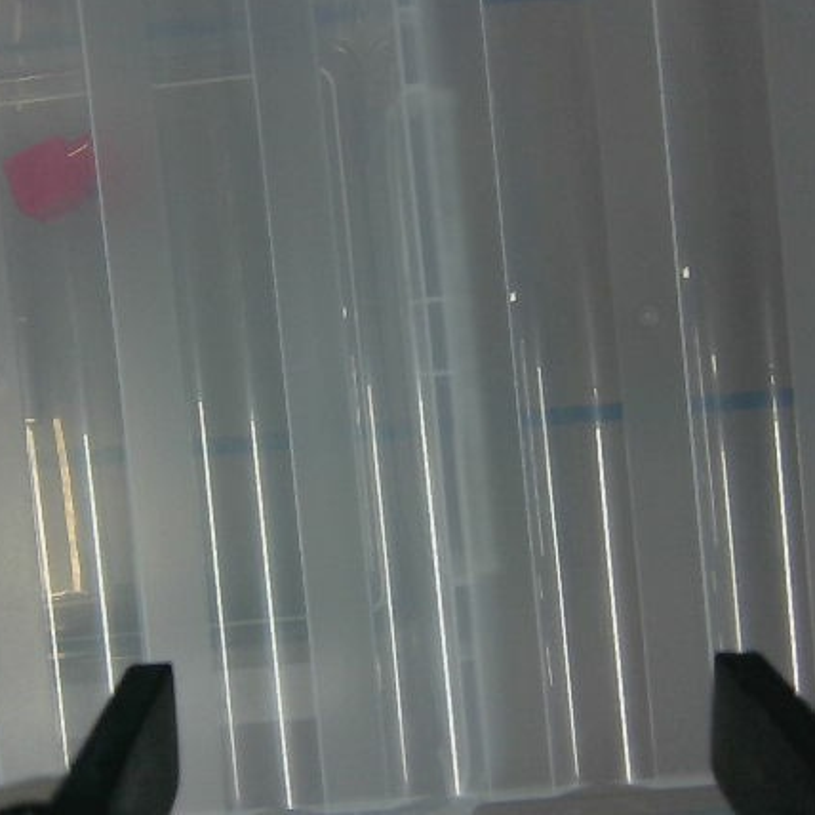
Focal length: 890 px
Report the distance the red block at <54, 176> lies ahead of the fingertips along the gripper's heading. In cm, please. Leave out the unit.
35.8
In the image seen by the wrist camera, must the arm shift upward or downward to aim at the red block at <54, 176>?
up
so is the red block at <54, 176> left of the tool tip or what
yes
